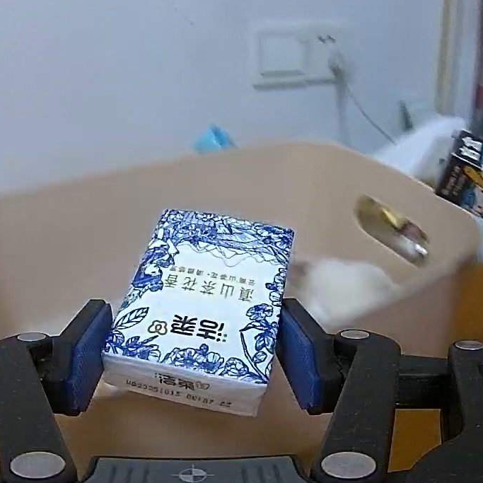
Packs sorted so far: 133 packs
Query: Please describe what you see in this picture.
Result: A gripper with dark fingers holds a white pack with blue floral patterns over a beige bin, with a pale wall and a plugged-in cable behind it.
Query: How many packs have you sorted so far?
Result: I have sorted 133 packs so far.
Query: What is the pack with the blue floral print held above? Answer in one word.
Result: Bin
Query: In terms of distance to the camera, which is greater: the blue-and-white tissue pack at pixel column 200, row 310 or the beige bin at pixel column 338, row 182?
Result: beige bin
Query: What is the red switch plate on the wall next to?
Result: The plate is white, not red; it's beside a socket.
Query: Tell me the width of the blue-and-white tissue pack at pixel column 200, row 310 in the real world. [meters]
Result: 0.042
